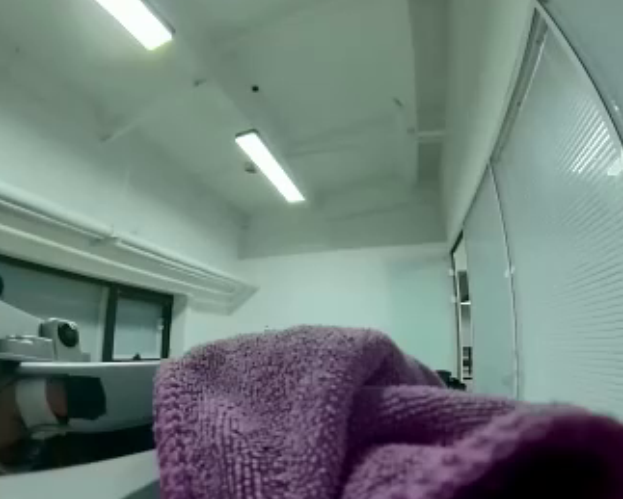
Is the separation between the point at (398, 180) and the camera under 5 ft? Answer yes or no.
no
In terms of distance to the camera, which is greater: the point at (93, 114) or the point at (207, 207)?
point at (207, 207)
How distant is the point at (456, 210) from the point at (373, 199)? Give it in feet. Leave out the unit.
4.5
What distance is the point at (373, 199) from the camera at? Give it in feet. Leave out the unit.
13.5
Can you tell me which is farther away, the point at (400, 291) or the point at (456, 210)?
point at (400, 291)
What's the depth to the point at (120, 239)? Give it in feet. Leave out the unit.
7.1
